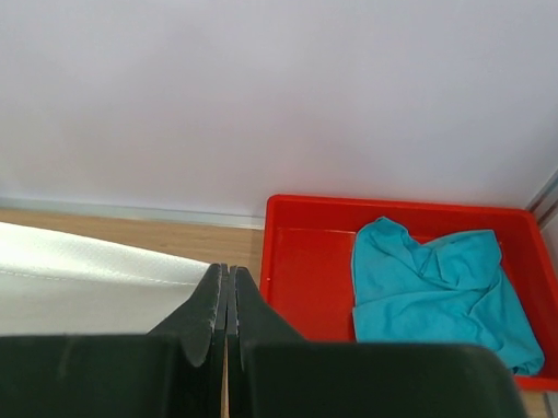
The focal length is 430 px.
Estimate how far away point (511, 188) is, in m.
0.681
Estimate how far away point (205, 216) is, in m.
0.817
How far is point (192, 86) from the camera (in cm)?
59.6
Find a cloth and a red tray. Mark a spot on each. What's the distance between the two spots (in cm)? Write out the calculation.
Cloth: at (444, 290), depth ≈ 67.4 cm
Red tray: at (311, 230), depth ≈ 77.9 cm
Offset across the image ≈ 21.5 cm
Depth offset = 77.9 - 67.4 = 10.5 cm
Distance = √(offset across the image² + depth offset²) = √(21.5² + 10.5²) = 23.9 cm
